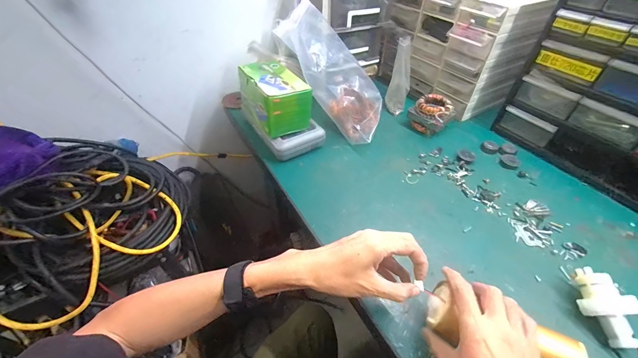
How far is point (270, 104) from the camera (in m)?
0.58
